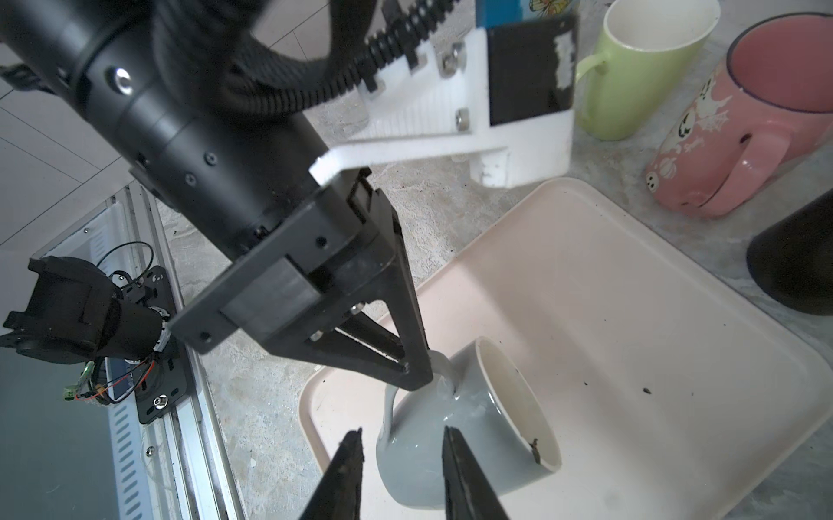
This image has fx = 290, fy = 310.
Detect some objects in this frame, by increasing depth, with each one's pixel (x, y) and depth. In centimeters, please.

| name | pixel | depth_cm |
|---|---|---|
| black cylindrical object | [235, 184] | 8.8 |
| beige tray | [664, 392] | 24.3 |
| light green mug | [635, 45] | 29.2 |

